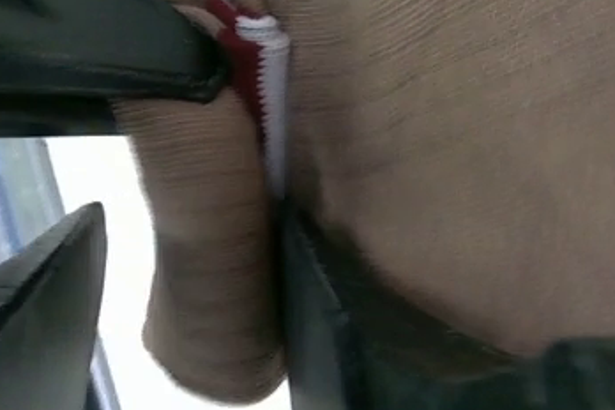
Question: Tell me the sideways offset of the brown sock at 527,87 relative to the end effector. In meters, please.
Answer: Right by 0.050 m

